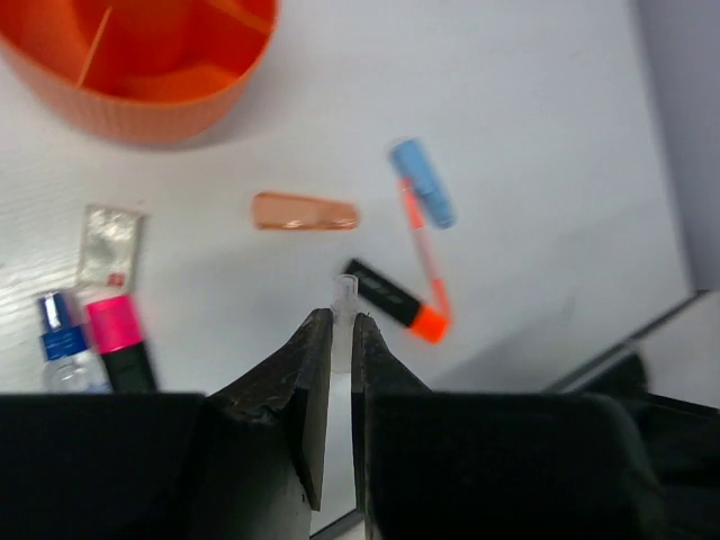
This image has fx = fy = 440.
The distance separating the surface at (426,72) and the surface at (592,249) is roughly 11 inches.
Ranking the surface at (331,199) and the surface at (592,249) by depth, the farther comes out as the surface at (592,249).
The surface at (129,208) appears at a camera distance of 12 inches.
The surface at (277,178) sits 13 inches from the camera.
